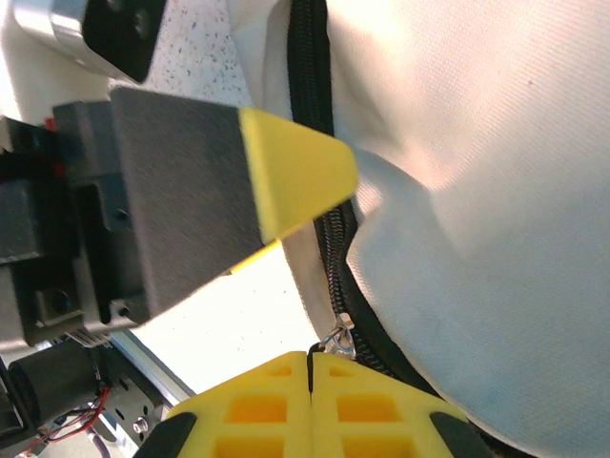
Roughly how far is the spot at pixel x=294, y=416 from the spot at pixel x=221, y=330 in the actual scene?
21 centimeters
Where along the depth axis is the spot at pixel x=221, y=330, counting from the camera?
26 centimeters
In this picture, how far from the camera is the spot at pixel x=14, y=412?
29 centimeters
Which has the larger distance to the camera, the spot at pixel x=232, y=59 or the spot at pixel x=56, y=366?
The spot at pixel x=56, y=366
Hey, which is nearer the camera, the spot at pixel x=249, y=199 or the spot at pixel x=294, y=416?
The spot at pixel x=294, y=416
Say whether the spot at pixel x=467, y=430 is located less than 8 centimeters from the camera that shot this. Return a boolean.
True
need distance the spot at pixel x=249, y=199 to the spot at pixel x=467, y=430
6 centimeters
